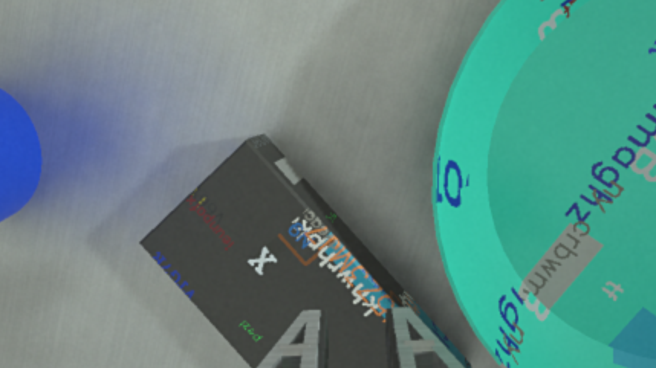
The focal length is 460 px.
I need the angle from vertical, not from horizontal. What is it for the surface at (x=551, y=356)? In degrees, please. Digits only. 38
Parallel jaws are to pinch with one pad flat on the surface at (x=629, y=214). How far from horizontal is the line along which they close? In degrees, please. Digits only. 90
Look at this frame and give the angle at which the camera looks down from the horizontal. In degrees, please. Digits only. 73
